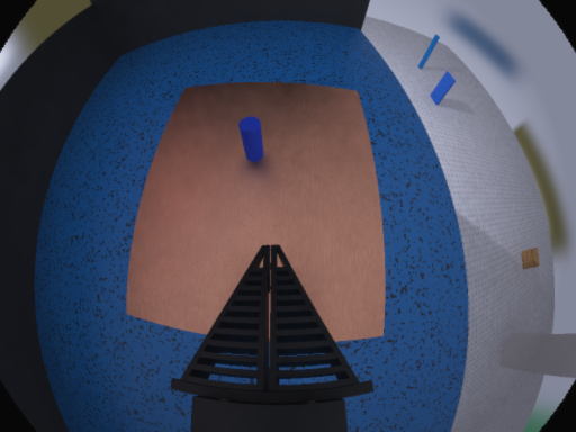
Range to point [131, 269]?
28.3 centimeters

How much further from the lens than the cylinder located at [252, 137] is point [236, 46]?
20.2 centimeters

Has point [407, 176] got more than 20 centimeters of space between it and the camera?
yes

What depth does the camera see point [335, 181] at?
34.8 centimeters

How far would I have to move to get from point [380, 168] to the cylinder located at [252, 137] in a straight line?
24.5 centimeters

Work out how far point [407, 176] is from point [236, 46].
62.8 centimeters

